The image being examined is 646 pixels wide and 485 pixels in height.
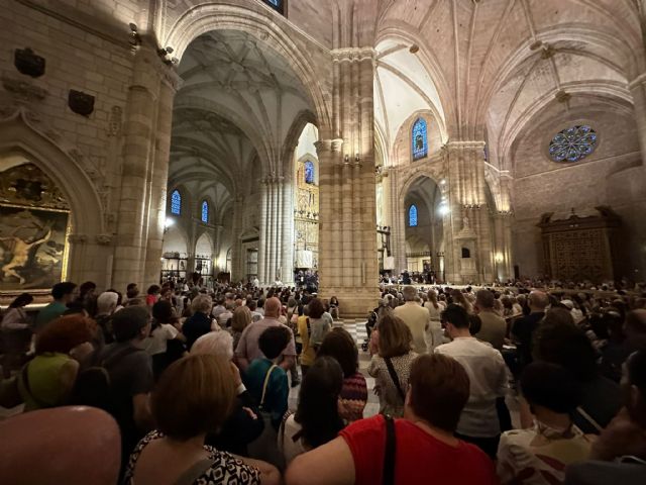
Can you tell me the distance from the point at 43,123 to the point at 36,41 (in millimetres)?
1750

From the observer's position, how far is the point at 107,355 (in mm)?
2061

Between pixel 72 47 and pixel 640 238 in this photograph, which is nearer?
pixel 72 47

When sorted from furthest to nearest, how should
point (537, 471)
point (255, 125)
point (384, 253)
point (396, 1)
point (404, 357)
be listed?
point (384, 253)
point (255, 125)
point (396, 1)
point (404, 357)
point (537, 471)

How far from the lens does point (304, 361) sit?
12.8 ft

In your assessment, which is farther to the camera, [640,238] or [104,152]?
[640,238]

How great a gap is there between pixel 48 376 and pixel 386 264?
21.1 meters

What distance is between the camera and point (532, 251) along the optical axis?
81.5ft

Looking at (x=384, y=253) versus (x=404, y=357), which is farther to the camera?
(x=384, y=253)

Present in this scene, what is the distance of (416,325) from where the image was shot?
3777 millimetres

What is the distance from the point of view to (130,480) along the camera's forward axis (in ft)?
4.49

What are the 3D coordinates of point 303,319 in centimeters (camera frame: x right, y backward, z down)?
(-28, -423, 110)

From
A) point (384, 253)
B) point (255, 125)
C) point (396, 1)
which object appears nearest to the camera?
point (396, 1)

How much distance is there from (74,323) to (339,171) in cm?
1061

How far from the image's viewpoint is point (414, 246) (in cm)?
3469

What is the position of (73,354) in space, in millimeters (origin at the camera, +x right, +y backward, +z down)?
(-1858, -2211, 829)

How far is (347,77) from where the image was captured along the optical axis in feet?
40.8

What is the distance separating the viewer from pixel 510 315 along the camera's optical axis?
5.62 meters

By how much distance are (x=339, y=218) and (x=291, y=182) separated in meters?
9.61

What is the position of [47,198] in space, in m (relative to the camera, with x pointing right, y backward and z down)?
(-5.79, -6.25, -0.92)

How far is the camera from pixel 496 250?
23.6 metres

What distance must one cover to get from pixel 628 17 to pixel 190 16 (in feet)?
65.1

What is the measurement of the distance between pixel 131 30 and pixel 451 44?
18.2 m
